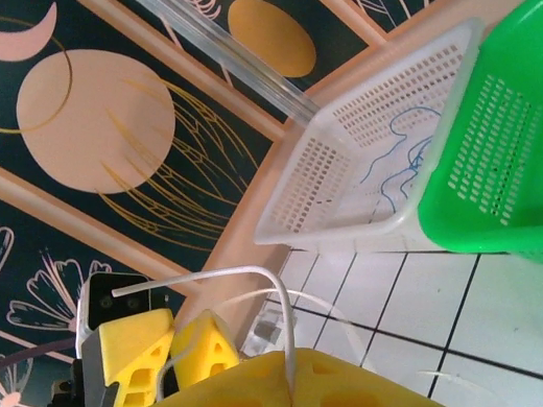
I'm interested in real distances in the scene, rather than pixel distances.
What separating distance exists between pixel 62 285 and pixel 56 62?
37.1 cm

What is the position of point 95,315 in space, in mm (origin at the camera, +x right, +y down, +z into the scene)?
(-110, 70, 257)

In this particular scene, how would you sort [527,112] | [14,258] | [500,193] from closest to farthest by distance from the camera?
[500,193] → [527,112] → [14,258]

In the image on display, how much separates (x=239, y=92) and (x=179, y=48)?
13.7 cm

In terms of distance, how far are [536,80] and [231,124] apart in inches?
21.30

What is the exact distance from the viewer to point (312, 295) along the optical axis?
60.0 cm

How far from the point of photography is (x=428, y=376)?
36.0 centimetres

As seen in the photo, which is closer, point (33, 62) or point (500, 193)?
point (500, 193)

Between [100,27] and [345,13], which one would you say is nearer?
[345,13]

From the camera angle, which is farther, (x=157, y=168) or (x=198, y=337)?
(x=157, y=168)

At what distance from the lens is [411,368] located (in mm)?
379

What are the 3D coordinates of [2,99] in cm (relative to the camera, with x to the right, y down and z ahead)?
(-42.5, -16.4, 66.2)

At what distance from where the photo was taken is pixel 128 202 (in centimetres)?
72.6

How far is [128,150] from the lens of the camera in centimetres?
73.5

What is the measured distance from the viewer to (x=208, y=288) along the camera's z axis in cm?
76.7

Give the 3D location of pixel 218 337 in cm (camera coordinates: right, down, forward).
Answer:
(-2.7, 6.8, 20.6)

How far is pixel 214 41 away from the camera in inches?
31.24

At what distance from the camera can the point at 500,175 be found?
1.211ft

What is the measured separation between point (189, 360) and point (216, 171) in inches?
23.49

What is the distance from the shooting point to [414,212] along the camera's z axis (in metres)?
0.345

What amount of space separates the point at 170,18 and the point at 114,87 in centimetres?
16.7

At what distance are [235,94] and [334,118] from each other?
0.237 meters

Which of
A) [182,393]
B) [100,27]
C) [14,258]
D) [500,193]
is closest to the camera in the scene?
[182,393]
